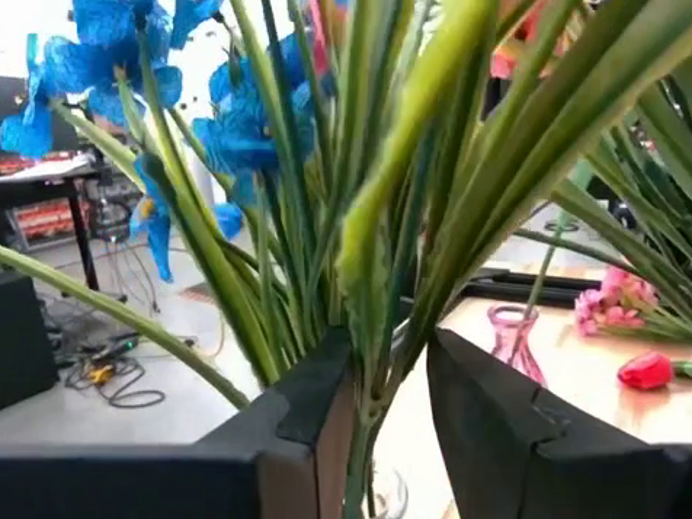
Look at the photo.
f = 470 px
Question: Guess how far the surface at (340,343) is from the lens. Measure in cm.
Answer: Roughly 9.4 cm.

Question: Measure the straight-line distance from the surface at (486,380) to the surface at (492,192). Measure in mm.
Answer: Approximately 33 mm.

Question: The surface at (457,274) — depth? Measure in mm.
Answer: Roughly 92 mm.

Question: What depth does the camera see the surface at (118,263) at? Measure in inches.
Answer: The surface at (118,263) sits about 144.8 in away.

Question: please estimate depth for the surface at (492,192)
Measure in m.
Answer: Approximately 0.086 m.

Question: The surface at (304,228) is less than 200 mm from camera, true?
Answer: yep

